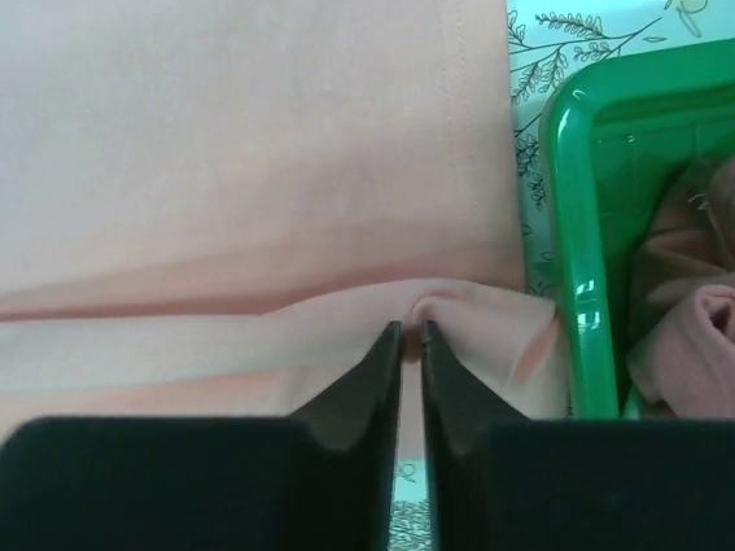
[request] If we cropped this photo down to only its left half, would the part of the pink cloth @ (254, 141) still be in it?
[reply] yes
[request] Would the pink cloth @ (254, 141) mostly fit inside a crop of the image's right half?
[reply] no
